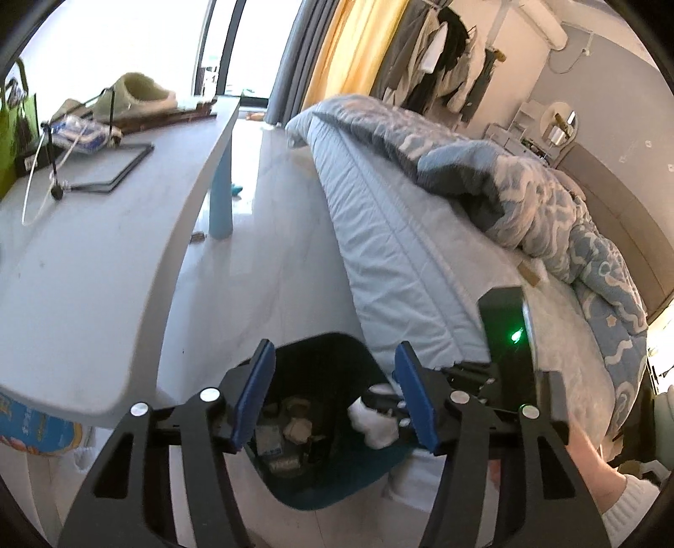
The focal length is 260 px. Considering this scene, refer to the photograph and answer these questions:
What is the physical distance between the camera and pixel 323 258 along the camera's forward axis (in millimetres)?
884

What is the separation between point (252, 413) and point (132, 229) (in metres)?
0.207

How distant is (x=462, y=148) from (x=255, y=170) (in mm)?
1055

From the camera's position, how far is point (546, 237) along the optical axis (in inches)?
15.31

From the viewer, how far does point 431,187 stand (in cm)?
42.1

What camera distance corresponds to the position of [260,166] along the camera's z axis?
3.899ft

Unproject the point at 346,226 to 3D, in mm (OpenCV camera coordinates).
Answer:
(29, -125, 603)

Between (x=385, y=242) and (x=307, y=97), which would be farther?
(x=307, y=97)

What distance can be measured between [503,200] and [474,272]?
133mm

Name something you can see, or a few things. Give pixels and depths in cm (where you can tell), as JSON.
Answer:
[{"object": "grey table", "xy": [105, 235]}, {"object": "patterned blanket", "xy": [526, 197], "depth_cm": 31.6}, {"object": "bed", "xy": [405, 252], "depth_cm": 41.6}]

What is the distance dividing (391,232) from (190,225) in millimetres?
333

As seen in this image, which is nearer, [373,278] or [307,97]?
[373,278]

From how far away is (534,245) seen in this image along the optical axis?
41.0cm

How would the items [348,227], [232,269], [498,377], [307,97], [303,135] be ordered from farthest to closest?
[307,97], [303,135], [232,269], [348,227], [498,377]

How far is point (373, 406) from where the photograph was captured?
0.203 meters

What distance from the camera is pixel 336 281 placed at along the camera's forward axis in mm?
833

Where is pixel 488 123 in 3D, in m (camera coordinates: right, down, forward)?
(1.523, -1.552, 1.892)

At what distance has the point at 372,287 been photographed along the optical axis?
1.585 ft
